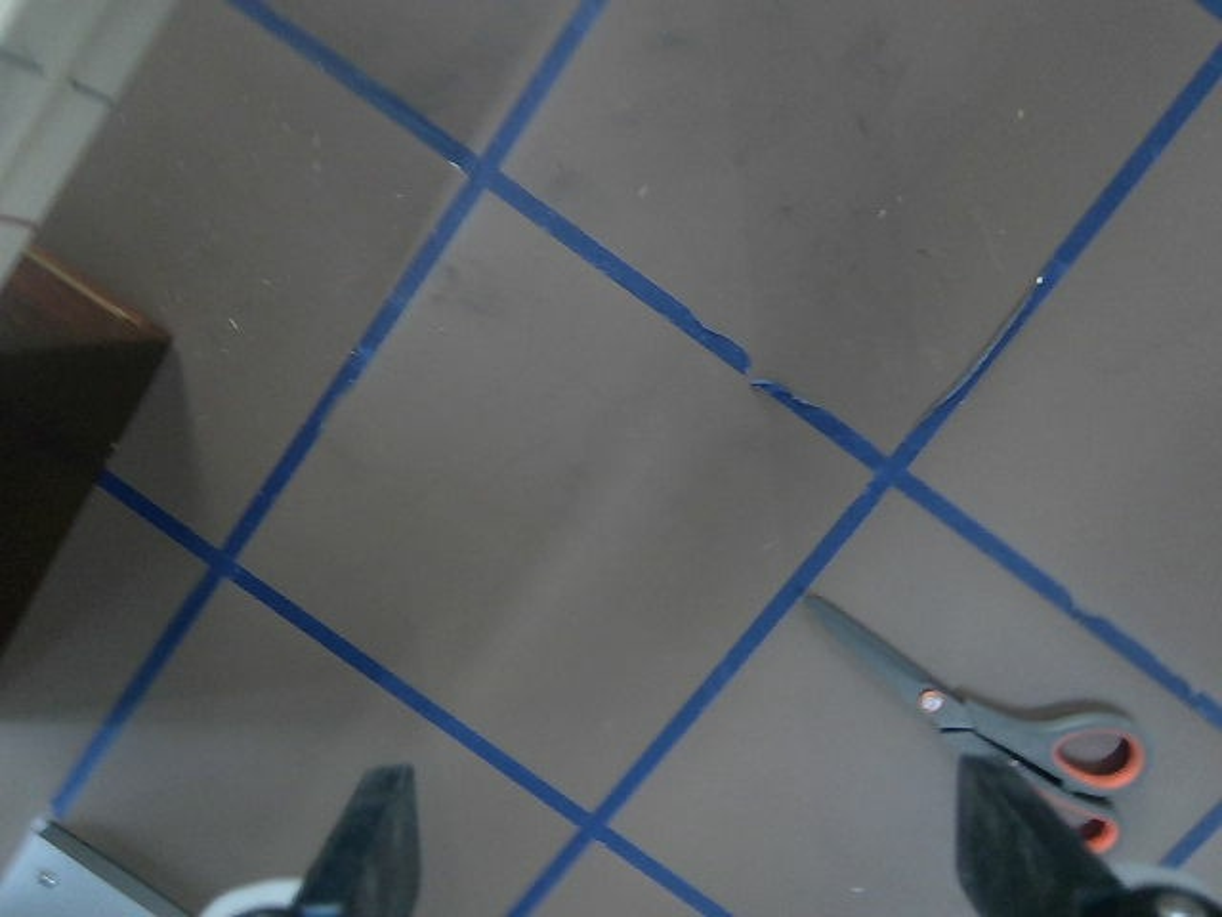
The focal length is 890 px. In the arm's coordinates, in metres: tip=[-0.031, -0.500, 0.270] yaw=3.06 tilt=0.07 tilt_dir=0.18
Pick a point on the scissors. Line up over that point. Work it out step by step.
Scissors: at (1079, 755)
Spot straight below the gripper: (680, 511)
Gap right in the picture ≈ 0.195 m
Gap up in the picture ≈ -0.125 m
Picture right, in the arm's axes = (cos(yaw), sin(yaw)) = (cos(3.06), sin(3.06)) = (-0.997, 0.082)
Picture up, in the arm's axes = (-sin(yaw), cos(yaw)) = (-0.082, -0.997)
Move = gap right * picture right + gap up * picture up = 0.195 * (-0.997, 0.082) + (-0.125) * (-0.082, -0.997) = (-0.184, 0.141) m
Goal = tip + move = (-0.031, -0.500) + (-0.184, 0.141) = (-0.215, -0.359) m
Distance to move = sqrt((-0.184)^2 + 0.141^2) = 0.232 m
Lined up before the move (within 0.02 m)? 0.232 >= 0.02, so no
